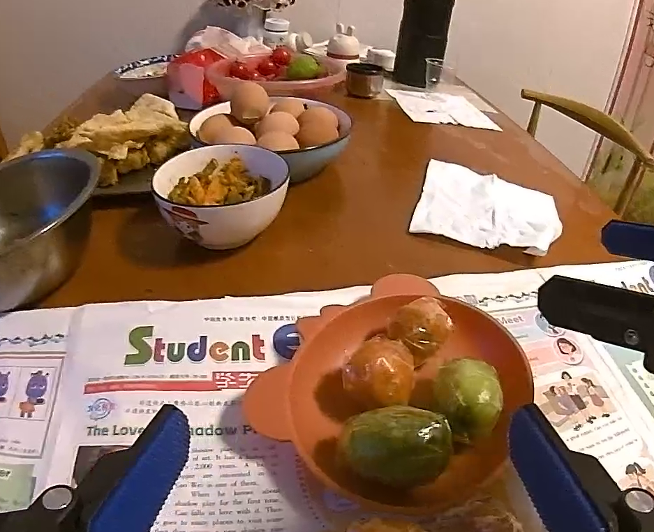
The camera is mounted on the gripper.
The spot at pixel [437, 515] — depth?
19.0cm

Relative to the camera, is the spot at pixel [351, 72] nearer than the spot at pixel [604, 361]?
No

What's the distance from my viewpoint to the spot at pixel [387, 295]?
28.3cm

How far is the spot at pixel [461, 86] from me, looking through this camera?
89.6cm

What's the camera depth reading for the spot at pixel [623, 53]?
123.7cm

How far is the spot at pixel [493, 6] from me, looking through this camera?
108.1cm

